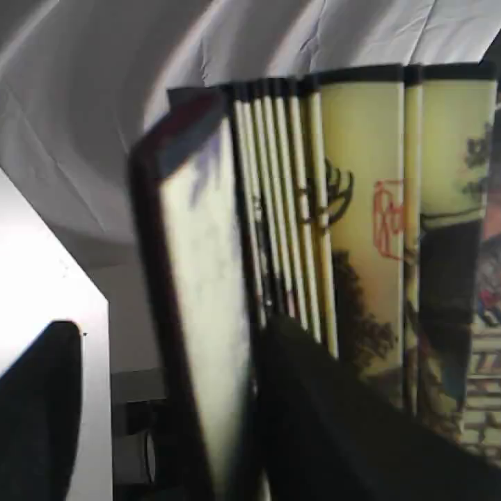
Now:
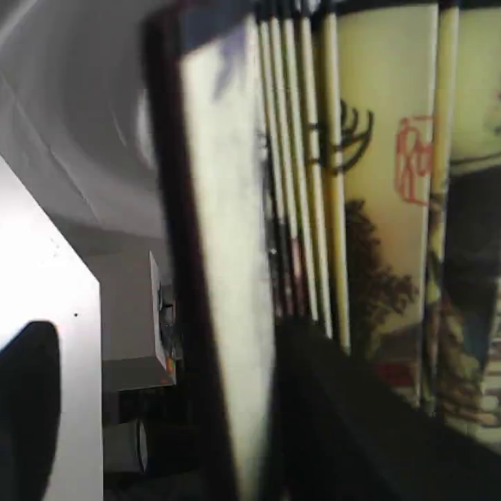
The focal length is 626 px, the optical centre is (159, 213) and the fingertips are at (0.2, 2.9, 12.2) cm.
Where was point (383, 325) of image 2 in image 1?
[368, 368]
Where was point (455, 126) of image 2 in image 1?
[425, 188]
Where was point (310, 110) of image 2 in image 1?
[300, 176]
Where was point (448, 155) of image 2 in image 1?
[418, 215]
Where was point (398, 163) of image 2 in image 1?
[375, 221]
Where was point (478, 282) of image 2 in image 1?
[453, 327]
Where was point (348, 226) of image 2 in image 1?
[335, 277]
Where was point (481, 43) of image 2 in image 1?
[446, 112]
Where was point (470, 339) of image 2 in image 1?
[447, 380]
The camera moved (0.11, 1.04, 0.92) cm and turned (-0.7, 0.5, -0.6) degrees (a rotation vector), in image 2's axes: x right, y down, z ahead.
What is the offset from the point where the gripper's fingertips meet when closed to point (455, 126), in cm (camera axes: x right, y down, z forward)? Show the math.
In image 1: (425, 188)
Lens distortion: small
Without the rotation = (425, 188) rotated by (0.7, -0.5, 0.6) degrees = (419, 183)
Shift in y = 183 - 126 = 57 px
Pixels from centre = 183 - 213 = -30 px
Depth = (focal length * move down - pixels from centre * move ahead) / shift = (626 * 1.04 - (-30) * 0.92) / 57 = (651.04 - (-27.6)) / 57 = 678.64 / 57 = 11.9 cm
Right of the camera = (x - centre x) * depth / focal length = (455 - 159) * 11.9 / 626 = 5.6 cm
Down from the camera = (y - centre y) * depth / focal length = (126 - 213) * 11.9 / 626 = -1.7 cm
Offset = (right, down, depth) - fingertips = (5.6, -1.7, 11.9) - (0.2, 2.9, 12.2) = (5.4, -4.6, -0.3) cm
Would the fingertips close on that exact spot? no
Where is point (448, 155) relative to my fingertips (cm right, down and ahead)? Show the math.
In image 1: (418, 215)
Lens distortion: small
Without the rotation = (418, 215) rotated by (0.7, -0.5, 0.6) degrees = (412, 210)
Shift in y = 210 - 155 = 55 px
Pixels from centre = 210 - 213 = -3 px
Depth = (focal length * move down - pixels from centre * move ahead) / shift = (626 * 1.04 - (-3) * 0.92) / 55 = (651.04 - (-2.76)) / 55 = 653.8 / 55 = 11.9 cm
Right of the camera = (x - centre x) * depth / focal length = (448 - 159) * 11.9 / 626 = 5.5 cm
Down from the camera = (y - centre y) * depth / focal length = (155 - 213) * 11.9 / 626 = -1.1 cm
Offset = (right, down, depth) - fingertips = (5.5, -1.1, 11.9) - (0.2, 2.9, 12.2) = (5.3, -4.0, -0.3) cm
Would the fingertips close on that exact spot? no
